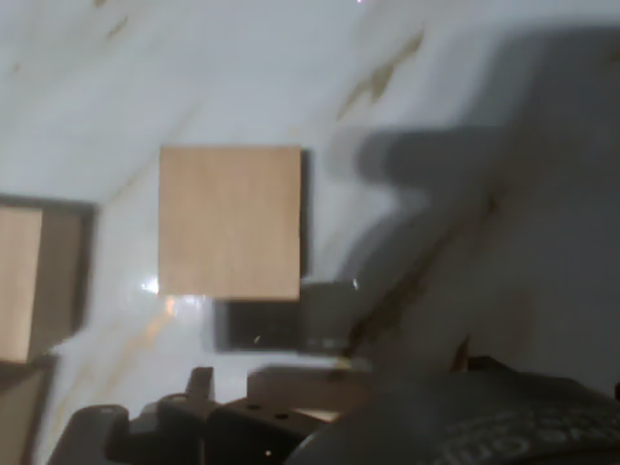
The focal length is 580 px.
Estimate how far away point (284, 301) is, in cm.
29.1
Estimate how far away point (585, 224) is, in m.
0.286
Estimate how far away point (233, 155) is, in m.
0.235
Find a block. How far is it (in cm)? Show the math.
Location: (229, 186)
Edge pixels: (229, 147), (229, 297)
Size in pixels = 297 - 147 = 150 px
Physical size ~ 6.0 cm
Depth = focal length * physical size / size in pixels = 580 * 6.0 / 150 = 23.2 cm
